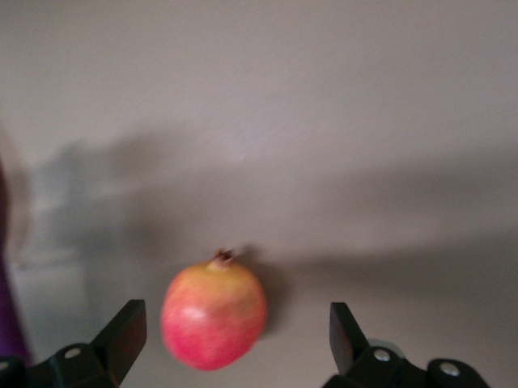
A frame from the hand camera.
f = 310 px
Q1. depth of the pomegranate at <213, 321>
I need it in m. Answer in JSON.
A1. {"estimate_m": 0.204}

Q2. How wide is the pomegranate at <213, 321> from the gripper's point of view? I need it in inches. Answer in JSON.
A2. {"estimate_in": 3.2}

